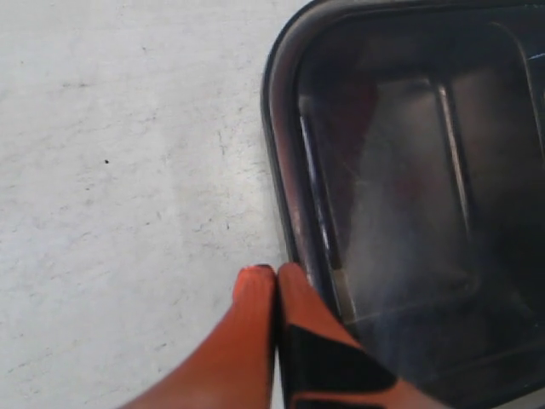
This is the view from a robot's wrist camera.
Check whether the distance from the camera to point (398,271) is below 6 inches.
Answer:
no
Depth reading at point (399,144), in inches?
Answer:
8.5
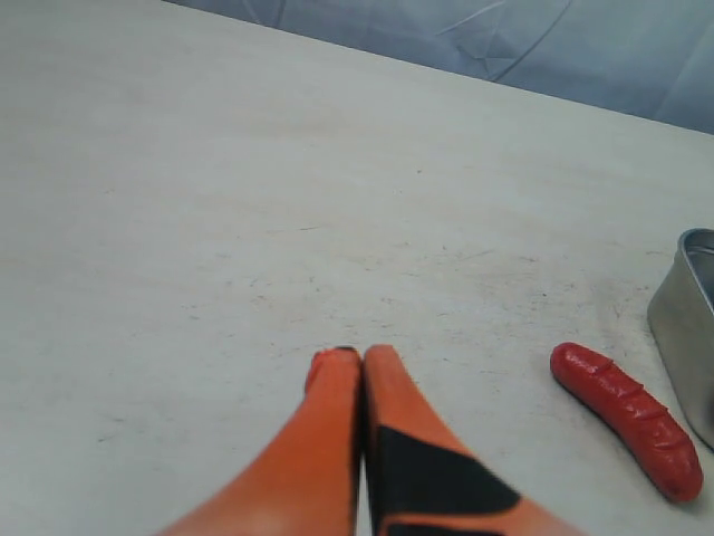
Check whether the distance from the camera to point (311,160) is below 10 inches.
Answer:
no
Depth reading at point (194,333), in inches?
Answer:
11.6
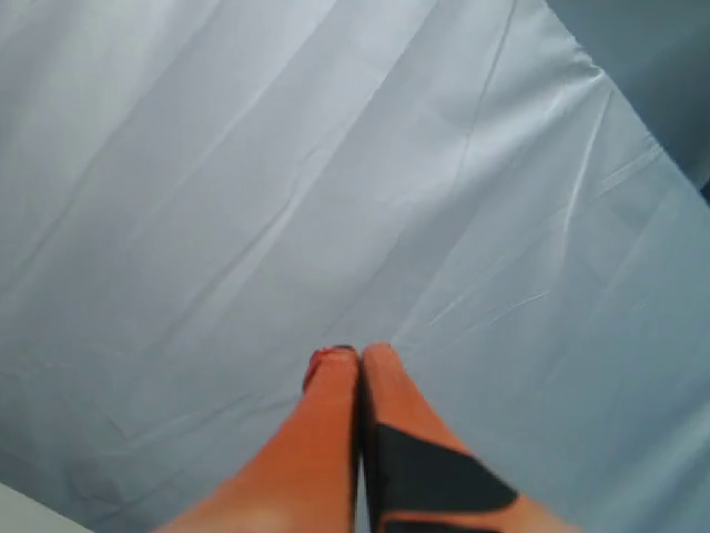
Check whether the distance from the camera to point (496,289) is below 63 inches.
Answer:
yes
Depth reading at point (133,71), in inches?
Answer:
26.2
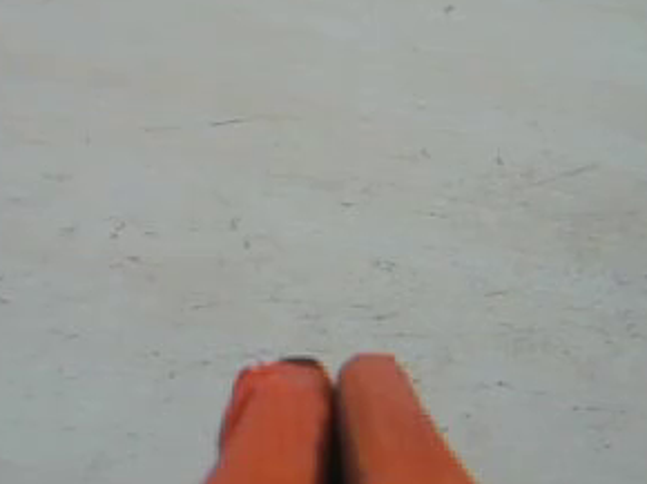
Check whether the distance from the camera to point (599,431) is below 6 inches.
Answer:
no
Depth reading at point (41,478), in inches?
Answer:
10.7
